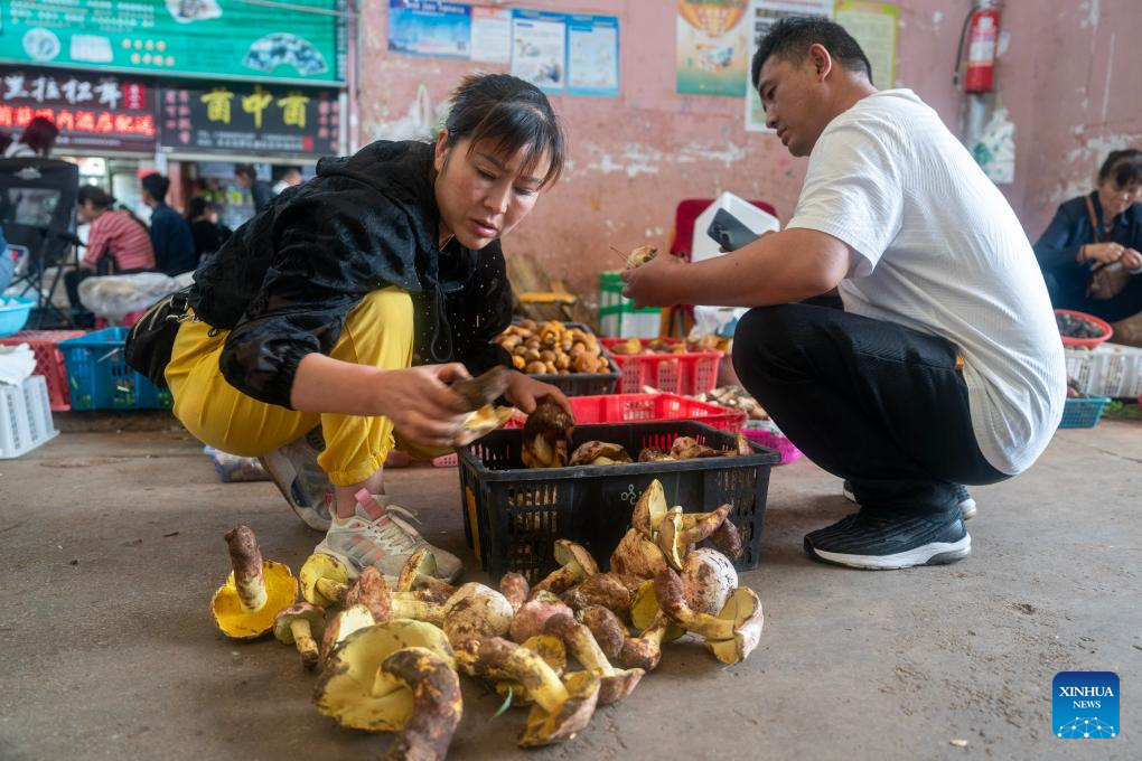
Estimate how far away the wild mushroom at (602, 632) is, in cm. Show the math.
Edge pixels: (580, 609), (617, 660)
True span ≈ 11.4 cm
Span in pixels = √((617 − 580)² + (660 − 609)²) = 63 px
Focal length ≈ 840 px
Depth = focal length × true span ÷ span in pixels = 840 × 11.4 ÷ 63 = 152.0 cm
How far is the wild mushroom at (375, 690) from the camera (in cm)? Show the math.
Edge pixels: (323, 666), (453, 666)
True span ≈ 19.3 cm
Span in pixels = 453 − 323 = 130 px
Depth = focal length × true span ÷ span in pixels = 840 × 19.3 ÷ 130 = 124.7 cm
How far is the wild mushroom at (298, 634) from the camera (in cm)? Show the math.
Edge pixels: (305, 601), (305, 668)
True span ≈ 12.5 cm
Span in pixels = 668 − 601 = 67 px
Depth = focal length × true span ÷ span in pixels = 840 × 12.5 ÷ 67 = 156.7 cm
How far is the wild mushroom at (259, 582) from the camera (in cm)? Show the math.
Edge pixels: (246, 526), (246, 640)
True span ≈ 22.0 cm
Span in pixels = 640 − 526 = 114 px
Depth = focal length × true span ÷ span in pixels = 840 × 22.0 ÷ 114 = 162.1 cm
